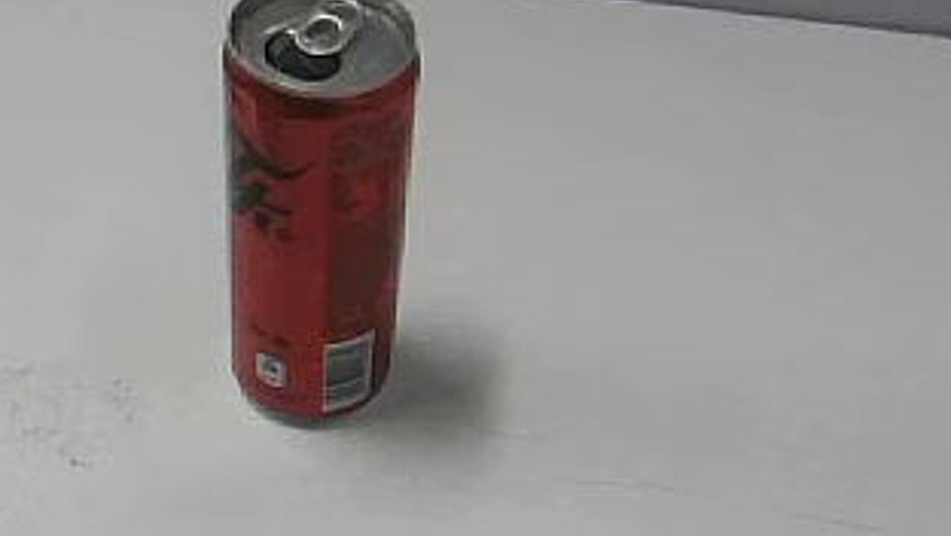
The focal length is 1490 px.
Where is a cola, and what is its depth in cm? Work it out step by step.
Position in the image: (318, 205)
Edges: (230, 202), (406, 202)
Size in the image = 406 - 230 = 176 px
Physical size ~ 5.2 cm
Depth = focal length * physical size / size in the image = 1490 * 5.2 / 176 = 44.0 cm
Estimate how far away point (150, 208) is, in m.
0.564
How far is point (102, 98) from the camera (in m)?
0.606
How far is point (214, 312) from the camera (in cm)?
53.1
